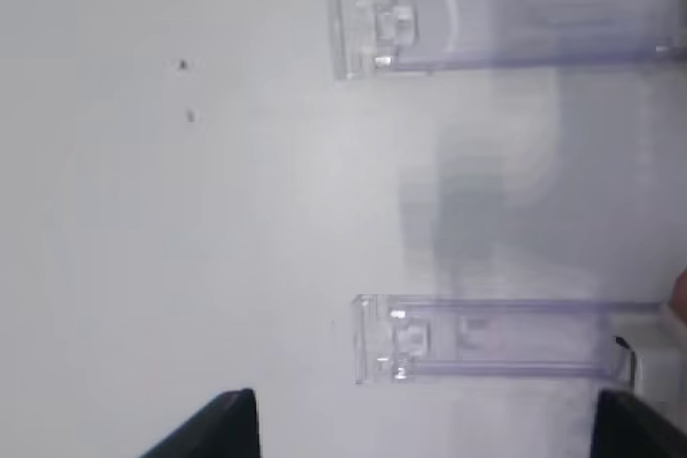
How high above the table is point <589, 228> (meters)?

0.000 metres

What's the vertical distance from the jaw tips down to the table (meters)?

0.157 metres

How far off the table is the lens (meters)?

0.268 metres

